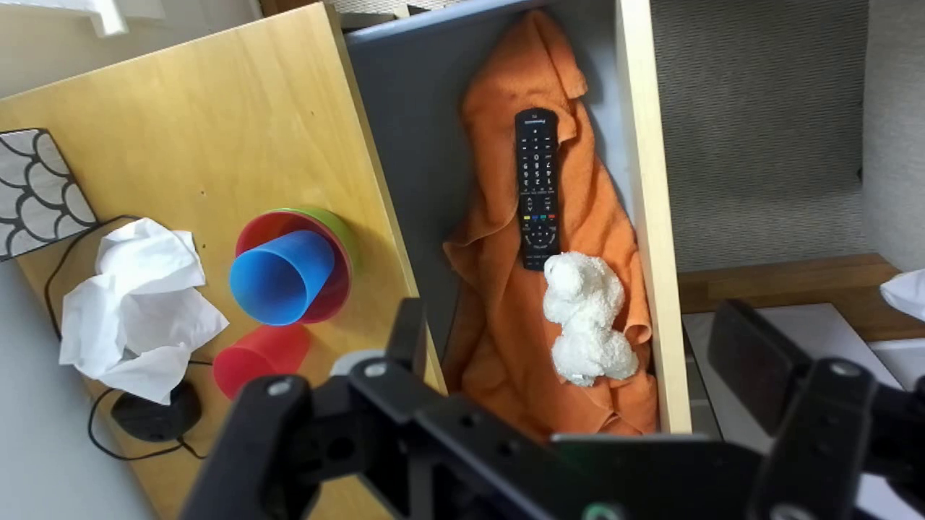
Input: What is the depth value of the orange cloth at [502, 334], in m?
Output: The camera is 0.776 m from the orange cloth at [502, 334].
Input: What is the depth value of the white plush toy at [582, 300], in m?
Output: The camera is 0.661 m from the white plush toy at [582, 300].
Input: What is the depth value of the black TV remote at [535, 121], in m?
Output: The camera is 0.651 m from the black TV remote at [535, 121].
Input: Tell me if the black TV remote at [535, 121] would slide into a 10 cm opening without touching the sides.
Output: yes
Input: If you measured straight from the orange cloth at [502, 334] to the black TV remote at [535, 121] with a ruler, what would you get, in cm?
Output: Looks like 30.7 cm.
